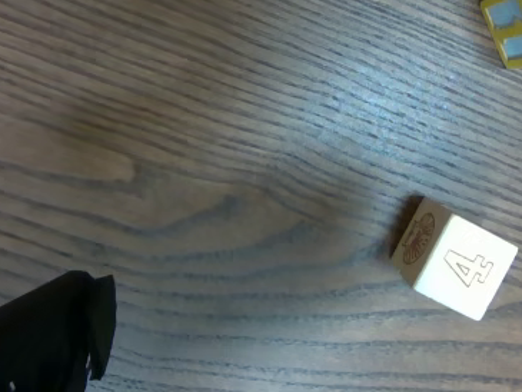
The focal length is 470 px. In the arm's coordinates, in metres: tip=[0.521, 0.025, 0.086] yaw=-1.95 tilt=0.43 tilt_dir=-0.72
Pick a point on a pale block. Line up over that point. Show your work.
Pale block: at (454, 258)
Going straight down, the gripper lands at: (289, 211)
Gap right in the picture ≈ 0.055 m
Gap up in the picture ≈ -0.011 m
Picture right, in the arm's axes = (cos(yaw), sin(yaw)) = (cos(-1.95), sin(-1.95)) = (-0.370, -0.929)
Picture up, in the arm's axes = (-sin(yaw), cos(yaw)) = (0.929, -0.370)
Move = gap right × picture right + gap up × picture up = 0.055 × (-0.370, -0.929) + (-0.011) × (0.929, -0.370) = (-0.031, -0.047) m
New position = tip + move = (0.521, 0.025) + (-0.031, -0.047) = (0.490, -0.022) m
Distance to move = √((-0.031)² + (-0.047)²) = 0.056 m
Lined up before moving (within 0.02 m)? 0.056 ≥ 0.02, so no
